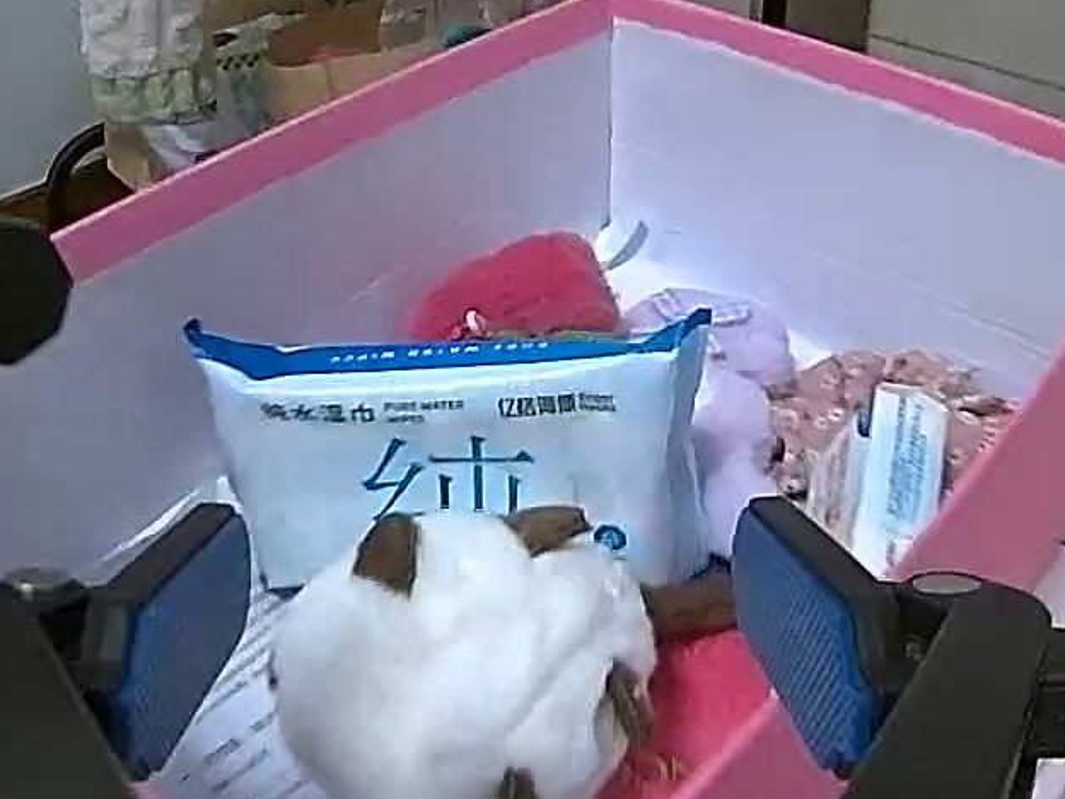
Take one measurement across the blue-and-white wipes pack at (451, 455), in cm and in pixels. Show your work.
Real size ~ 11.5 cm
Opposite edges: (221, 457), (692, 454)
Size in pixels = sqrt((692 - 221)**2 + (457 - 454)**2) = 471 px
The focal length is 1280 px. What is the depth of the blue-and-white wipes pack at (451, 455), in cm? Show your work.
Distance from the camera = focal length * real size / size in pixels = 1280 * 11.5 / 471 = 31.3 cm
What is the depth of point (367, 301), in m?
0.39
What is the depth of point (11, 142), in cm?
164.7
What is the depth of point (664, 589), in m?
0.31
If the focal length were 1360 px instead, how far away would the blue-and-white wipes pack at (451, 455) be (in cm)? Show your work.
Distance from the camera = focal length * real size / size in pixels = 1360 * 11.5 / 471 = 33.2 cm
